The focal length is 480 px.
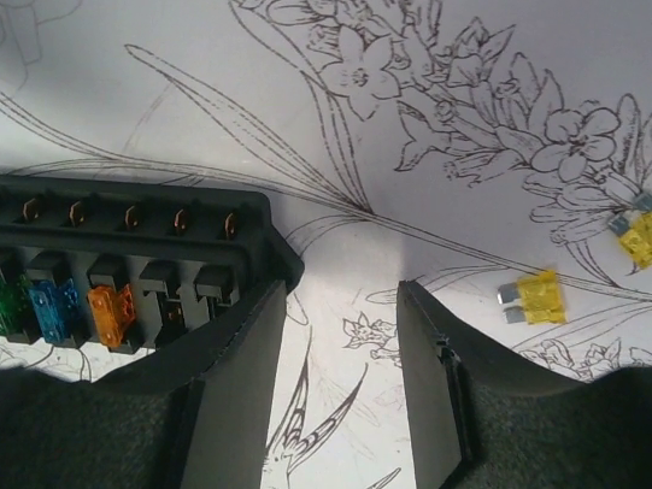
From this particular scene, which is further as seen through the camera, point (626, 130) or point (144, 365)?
point (626, 130)

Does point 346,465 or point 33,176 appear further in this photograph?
point 346,465

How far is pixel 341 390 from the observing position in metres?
0.186

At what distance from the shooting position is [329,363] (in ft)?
0.587

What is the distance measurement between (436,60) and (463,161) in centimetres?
2.9

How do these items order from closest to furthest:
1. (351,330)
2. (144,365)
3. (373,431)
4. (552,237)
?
(144,365), (552,237), (351,330), (373,431)

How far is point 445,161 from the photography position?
13.3cm

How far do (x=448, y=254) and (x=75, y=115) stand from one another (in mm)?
121

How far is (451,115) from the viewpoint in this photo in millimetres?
126

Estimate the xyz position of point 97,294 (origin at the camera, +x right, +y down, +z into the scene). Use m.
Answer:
(-0.062, 0.013, 0.130)

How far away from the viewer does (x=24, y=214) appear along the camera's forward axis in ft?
0.468

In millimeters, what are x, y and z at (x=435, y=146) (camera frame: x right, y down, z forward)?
(31, -28, 131)

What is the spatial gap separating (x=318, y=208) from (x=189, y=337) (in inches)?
2.51

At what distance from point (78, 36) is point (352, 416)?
0.161 meters

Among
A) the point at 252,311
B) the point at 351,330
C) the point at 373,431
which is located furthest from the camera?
the point at 373,431

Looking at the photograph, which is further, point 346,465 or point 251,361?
point 346,465

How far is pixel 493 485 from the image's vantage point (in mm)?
62

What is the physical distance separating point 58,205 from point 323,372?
0.352ft

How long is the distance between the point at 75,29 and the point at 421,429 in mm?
137

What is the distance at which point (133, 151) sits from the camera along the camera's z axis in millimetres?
146

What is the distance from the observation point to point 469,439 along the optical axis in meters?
0.067

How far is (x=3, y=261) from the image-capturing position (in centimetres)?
13.4

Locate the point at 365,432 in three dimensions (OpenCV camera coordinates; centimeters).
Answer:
(1.7, 7.8, 19.6)
